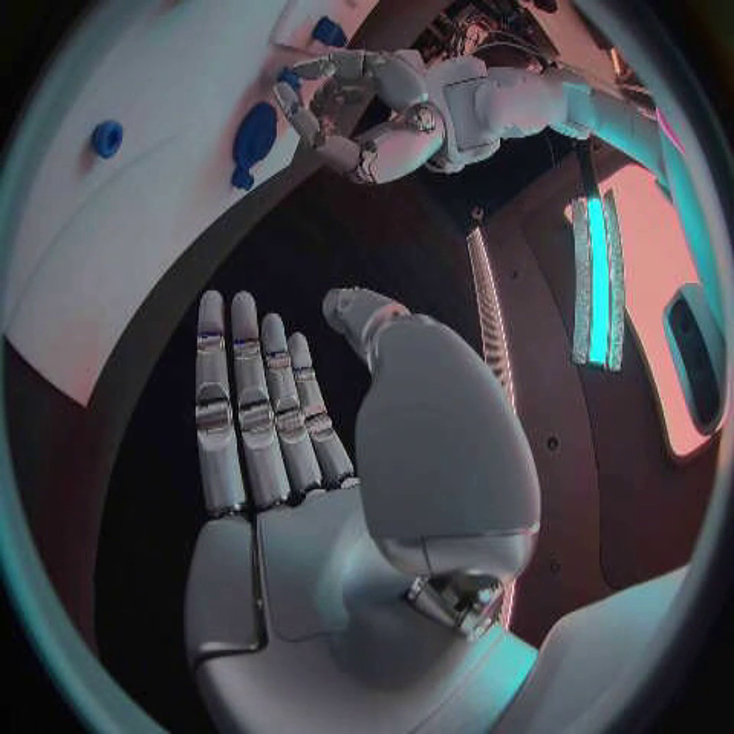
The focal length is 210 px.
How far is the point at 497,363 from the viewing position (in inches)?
69.87

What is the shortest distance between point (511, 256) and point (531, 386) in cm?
134.6

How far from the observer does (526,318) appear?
158.5 cm

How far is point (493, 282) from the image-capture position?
83.58 inches

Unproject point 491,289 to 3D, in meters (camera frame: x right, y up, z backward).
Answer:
(1.548, 0.730, -2.117)

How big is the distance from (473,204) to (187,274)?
134.47 inches

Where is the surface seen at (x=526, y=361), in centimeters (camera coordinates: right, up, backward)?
(145.6, 2.9, -148.0)

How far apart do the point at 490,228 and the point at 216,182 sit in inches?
130.33

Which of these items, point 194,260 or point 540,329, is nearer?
point 194,260

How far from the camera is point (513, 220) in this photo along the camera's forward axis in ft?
6.565

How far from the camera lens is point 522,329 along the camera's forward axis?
1.609 m

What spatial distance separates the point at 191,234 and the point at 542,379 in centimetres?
202.2

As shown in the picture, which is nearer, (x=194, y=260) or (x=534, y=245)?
(x=194, y=260)

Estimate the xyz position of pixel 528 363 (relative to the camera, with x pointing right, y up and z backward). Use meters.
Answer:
(1.458, 0.018, -1.462)

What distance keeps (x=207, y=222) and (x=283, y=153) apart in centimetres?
16.6

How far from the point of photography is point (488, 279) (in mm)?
2199

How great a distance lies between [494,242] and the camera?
223.7 cm

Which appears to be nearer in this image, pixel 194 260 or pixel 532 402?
pixel 194 260

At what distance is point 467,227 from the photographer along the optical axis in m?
2.668

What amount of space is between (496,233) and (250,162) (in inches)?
123.42

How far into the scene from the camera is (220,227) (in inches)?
9.01
